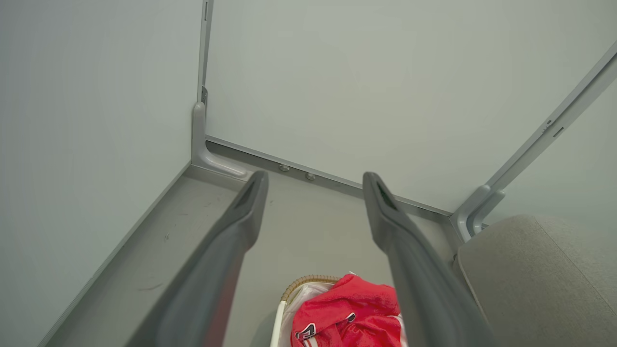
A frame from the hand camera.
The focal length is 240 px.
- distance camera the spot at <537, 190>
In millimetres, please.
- 777 millimetres.
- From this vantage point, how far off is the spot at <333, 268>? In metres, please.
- 0.617 metres.
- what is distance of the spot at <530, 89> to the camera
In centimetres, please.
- 59.5 centimetres.
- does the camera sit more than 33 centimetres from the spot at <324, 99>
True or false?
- True.
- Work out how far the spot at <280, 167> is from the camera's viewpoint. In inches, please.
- 33.6 inches.
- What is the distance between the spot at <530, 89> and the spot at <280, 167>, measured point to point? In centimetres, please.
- 76.6 centimetres.
